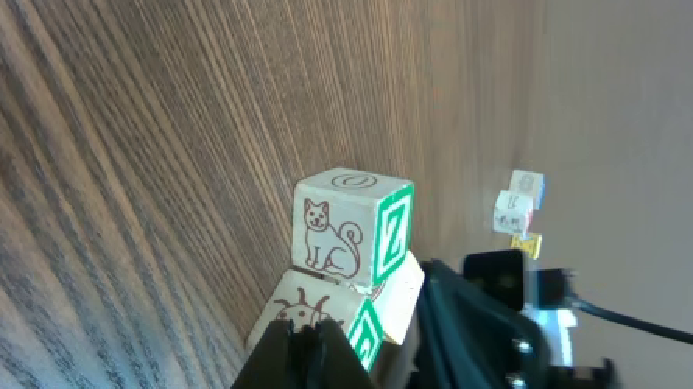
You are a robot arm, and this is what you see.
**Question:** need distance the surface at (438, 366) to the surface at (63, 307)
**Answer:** ~17.0 centimetres.

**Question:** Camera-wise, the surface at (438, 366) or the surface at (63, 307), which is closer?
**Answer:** The surface at (63, 307).

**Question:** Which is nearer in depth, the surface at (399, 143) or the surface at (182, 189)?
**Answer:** The surface at (182, 189).

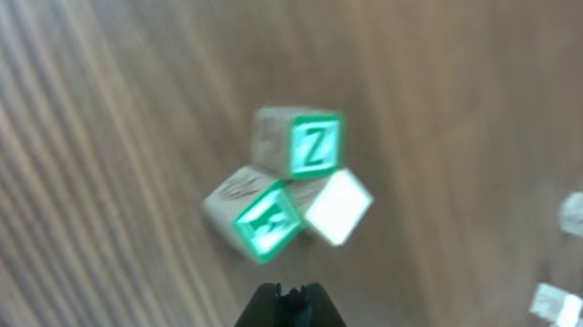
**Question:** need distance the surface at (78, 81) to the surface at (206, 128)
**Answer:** ~5.9 centimetres.

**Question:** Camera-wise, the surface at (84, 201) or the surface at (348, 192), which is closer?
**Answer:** The surface at (84, 201).

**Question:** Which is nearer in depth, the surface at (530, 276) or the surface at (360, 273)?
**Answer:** The surface at (360, 273).

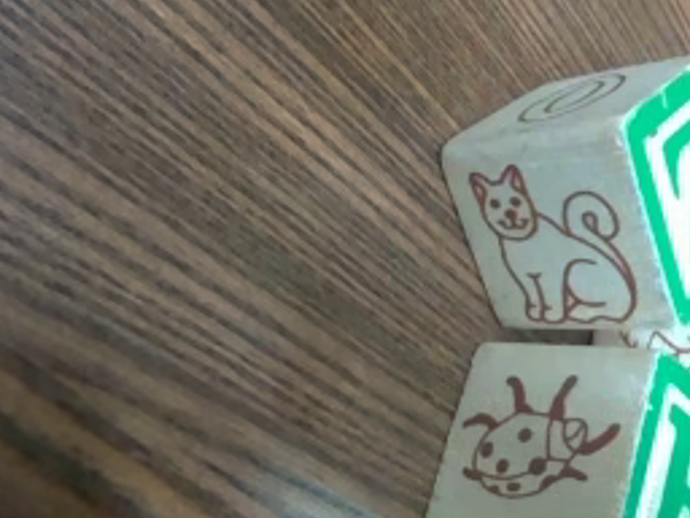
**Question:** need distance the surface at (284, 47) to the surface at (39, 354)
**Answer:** ~4.4 centimetres.

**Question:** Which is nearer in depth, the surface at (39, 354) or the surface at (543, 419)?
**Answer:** The surface at (39, 354).

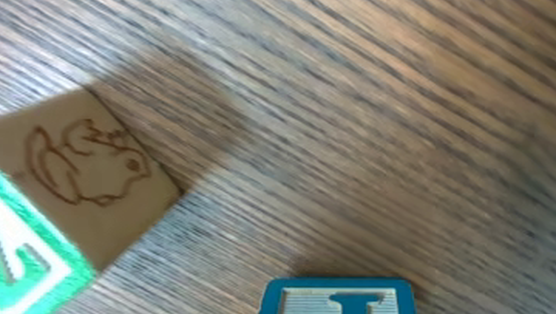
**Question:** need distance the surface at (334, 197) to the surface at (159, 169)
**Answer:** ~3.6 centimetres.

